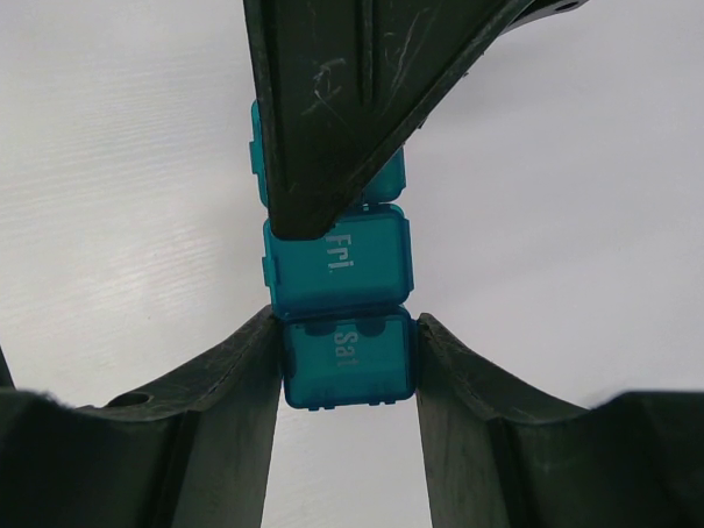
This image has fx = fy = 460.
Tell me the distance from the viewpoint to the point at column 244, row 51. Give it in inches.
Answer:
11.6 in.
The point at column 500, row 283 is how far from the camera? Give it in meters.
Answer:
0.349 m.
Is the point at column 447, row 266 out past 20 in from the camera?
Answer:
No.
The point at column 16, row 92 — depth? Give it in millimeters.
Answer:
266 mm.
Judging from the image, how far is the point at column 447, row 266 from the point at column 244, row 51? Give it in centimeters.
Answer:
20.3 cm.
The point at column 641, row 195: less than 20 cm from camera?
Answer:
No.
